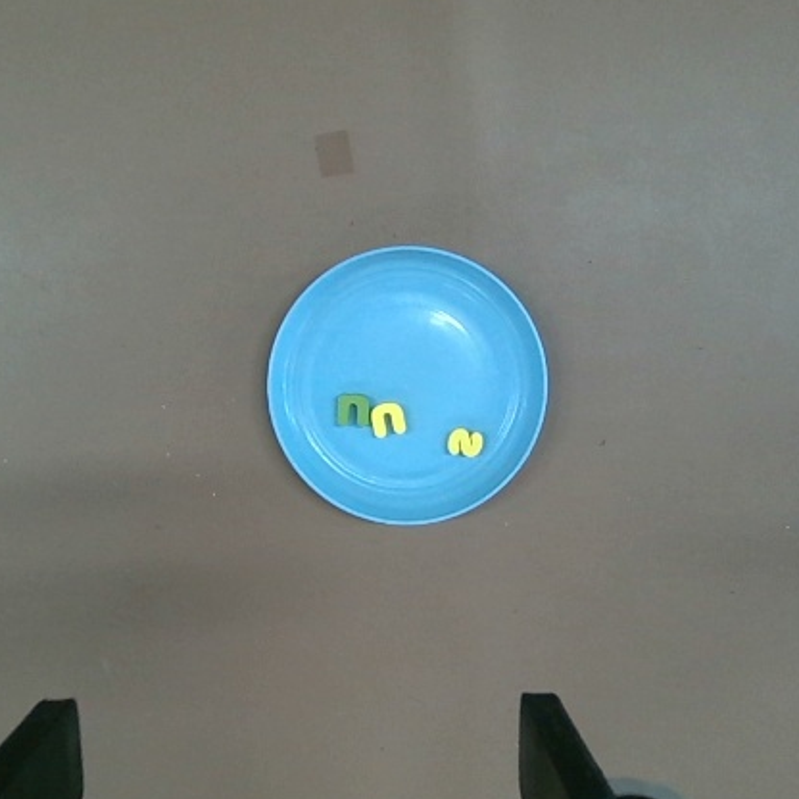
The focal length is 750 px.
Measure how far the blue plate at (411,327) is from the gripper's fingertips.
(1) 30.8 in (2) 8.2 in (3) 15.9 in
3
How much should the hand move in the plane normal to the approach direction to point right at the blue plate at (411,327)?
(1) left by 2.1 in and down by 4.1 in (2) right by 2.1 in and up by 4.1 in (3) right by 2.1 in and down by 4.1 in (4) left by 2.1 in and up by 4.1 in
2
